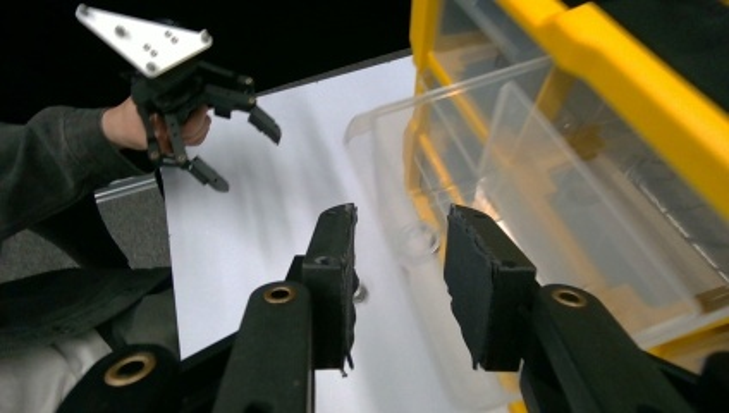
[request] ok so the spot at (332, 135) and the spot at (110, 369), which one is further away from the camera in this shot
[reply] the spot at (332, 135)
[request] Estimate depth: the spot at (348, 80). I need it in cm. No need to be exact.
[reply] roughly 60 cm
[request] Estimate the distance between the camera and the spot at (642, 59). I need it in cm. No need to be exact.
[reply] roughly 14 cm
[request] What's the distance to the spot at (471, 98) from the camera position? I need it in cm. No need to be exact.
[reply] roughly 18 cm
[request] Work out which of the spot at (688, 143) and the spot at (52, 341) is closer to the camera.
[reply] the spot at (688, 143)
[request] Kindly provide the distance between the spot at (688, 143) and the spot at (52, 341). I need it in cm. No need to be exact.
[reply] roughly 56 cm
